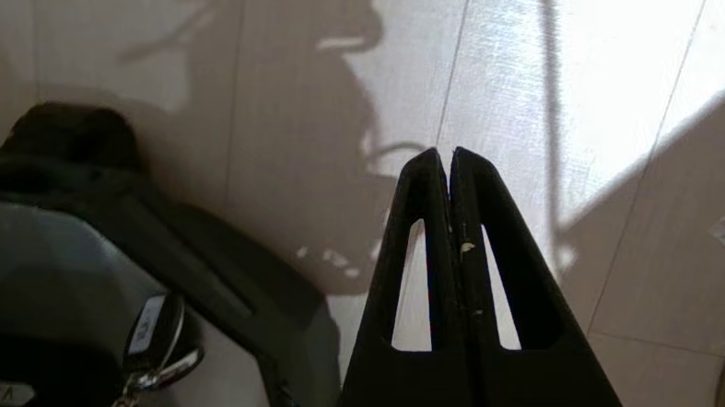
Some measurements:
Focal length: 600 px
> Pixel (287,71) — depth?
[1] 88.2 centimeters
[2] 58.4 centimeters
2
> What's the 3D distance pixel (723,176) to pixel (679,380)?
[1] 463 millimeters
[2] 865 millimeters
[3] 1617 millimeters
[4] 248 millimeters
4
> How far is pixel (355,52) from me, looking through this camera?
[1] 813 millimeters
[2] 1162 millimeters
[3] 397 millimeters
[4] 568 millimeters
4
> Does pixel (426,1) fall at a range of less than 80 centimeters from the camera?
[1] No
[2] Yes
2
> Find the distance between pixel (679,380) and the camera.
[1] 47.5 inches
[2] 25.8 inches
2
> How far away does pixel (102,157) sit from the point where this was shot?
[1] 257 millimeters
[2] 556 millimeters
2
